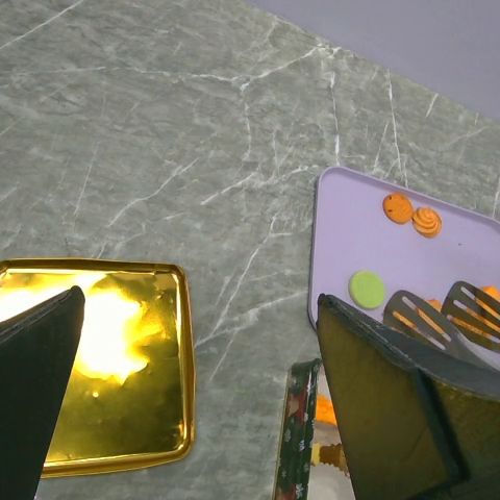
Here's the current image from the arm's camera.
1. Which direction, right or left, would a robot push the gold tray seen at column 125, row 419 to get it to the lavender tray seen at column 356, row 239?
right
2. Hey, can you tell me if the swirl cookie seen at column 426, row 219 is narrower than 0.02 m? (yes/no)
No
3. With the swirl cookie as the goal, is the required motion of the gold tray seen at column 125, row 419 to the left or to the right in the image?
right
4. In this wrist-camera image, is the gold tray seen at column 125, row 419 closer to the camera than the swirl cookie or farther from it?
closer
